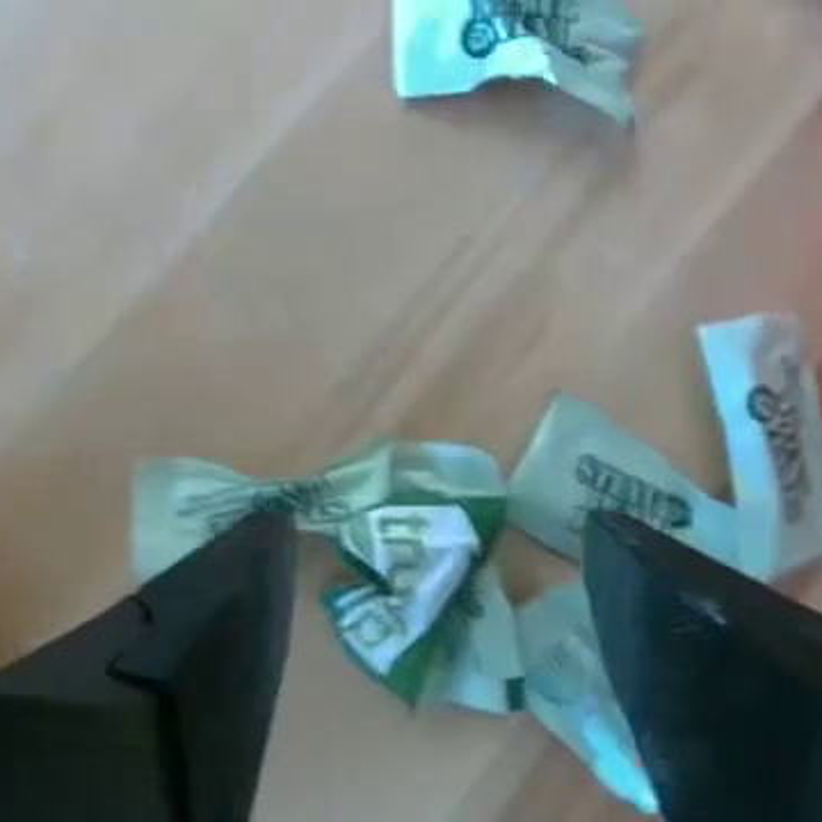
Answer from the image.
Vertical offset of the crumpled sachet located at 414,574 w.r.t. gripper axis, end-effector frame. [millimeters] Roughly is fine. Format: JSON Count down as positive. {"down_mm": 29}
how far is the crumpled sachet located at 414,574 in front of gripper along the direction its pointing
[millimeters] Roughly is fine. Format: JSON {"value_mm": 39}
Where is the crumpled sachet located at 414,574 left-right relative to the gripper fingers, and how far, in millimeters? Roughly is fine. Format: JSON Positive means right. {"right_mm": -4}
